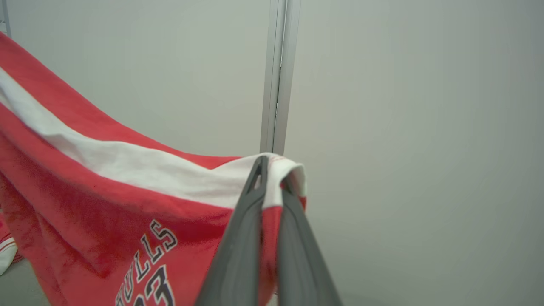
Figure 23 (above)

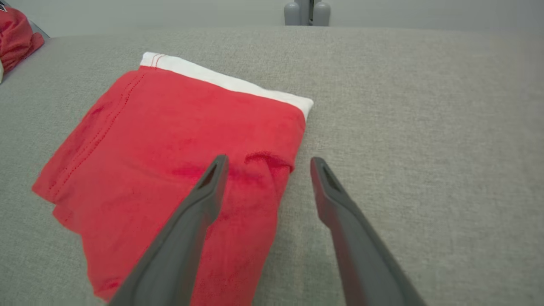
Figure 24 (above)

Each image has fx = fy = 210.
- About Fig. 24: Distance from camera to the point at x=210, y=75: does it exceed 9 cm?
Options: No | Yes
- Yes
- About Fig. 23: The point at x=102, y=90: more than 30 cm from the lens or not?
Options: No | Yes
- Yes
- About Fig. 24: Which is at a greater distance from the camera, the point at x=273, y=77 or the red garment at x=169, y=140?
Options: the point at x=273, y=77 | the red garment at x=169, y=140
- the point at x=273, y=77
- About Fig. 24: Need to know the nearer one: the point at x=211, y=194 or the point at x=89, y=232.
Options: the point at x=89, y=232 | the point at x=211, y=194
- the point at x=211, y=194
